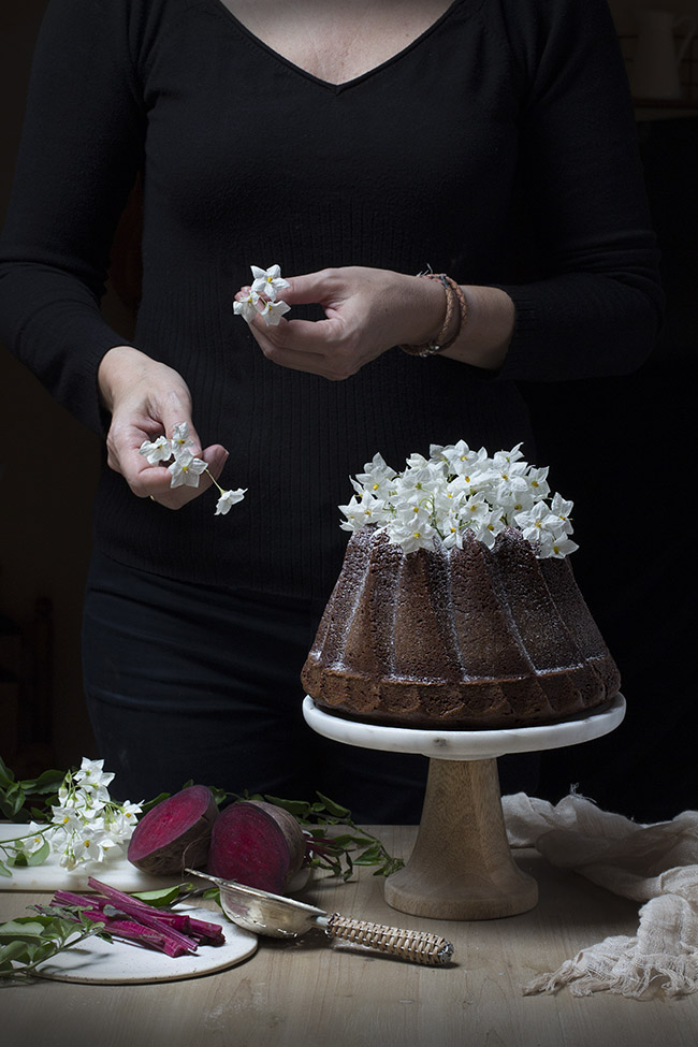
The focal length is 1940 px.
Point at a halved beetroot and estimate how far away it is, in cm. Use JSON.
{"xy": [257, 845], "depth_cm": 146.4}
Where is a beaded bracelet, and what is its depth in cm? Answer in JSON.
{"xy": [447, 320], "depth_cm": 159.5}
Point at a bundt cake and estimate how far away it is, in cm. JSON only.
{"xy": [456, 612], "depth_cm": 144.9}
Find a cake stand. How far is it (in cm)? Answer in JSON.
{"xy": [464, 811], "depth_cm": 148.3}
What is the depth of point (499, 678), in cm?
142.2
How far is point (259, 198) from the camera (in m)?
1.683
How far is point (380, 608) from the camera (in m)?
1.465
